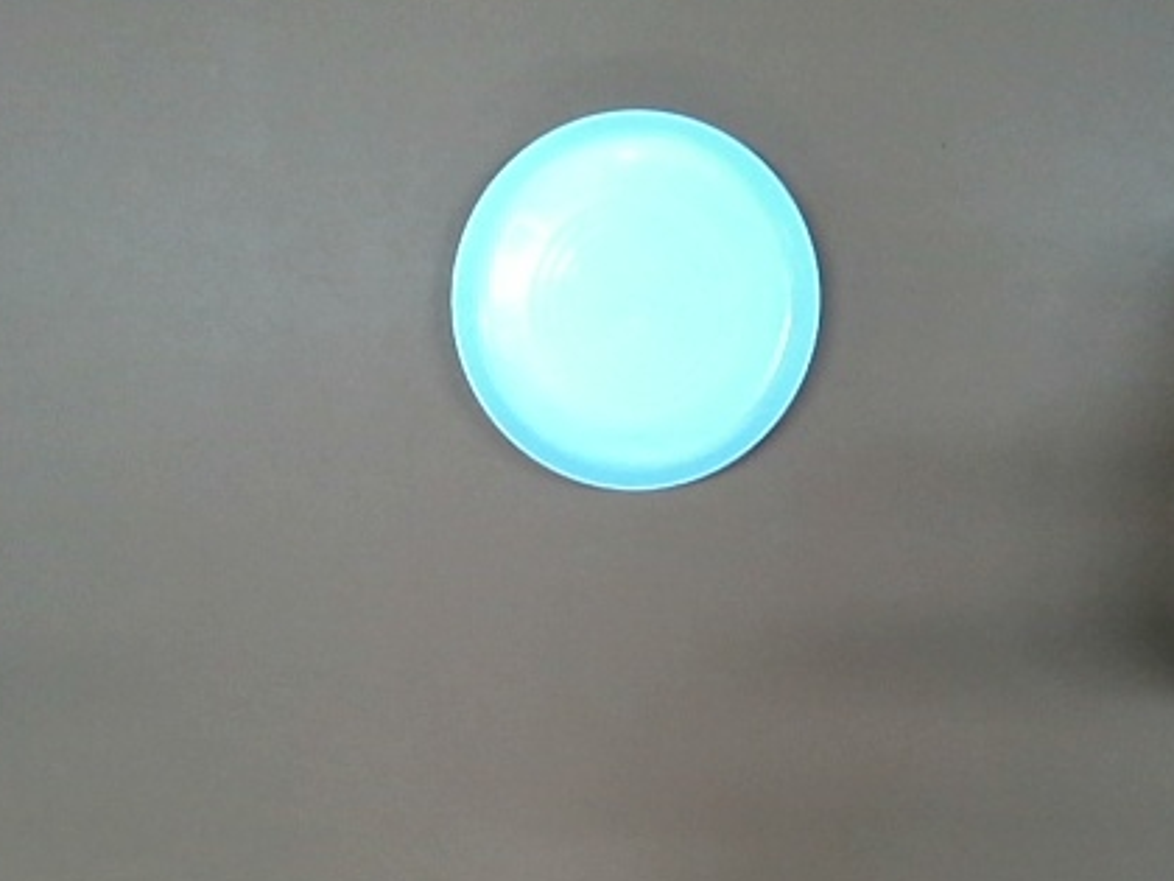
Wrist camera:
What's the actual width across the light-blue plate? Tell me briefly.
roughly 0.185 m
Depth reading at the light-blue plate? Tell me briefly.
0.550 m from the camera.
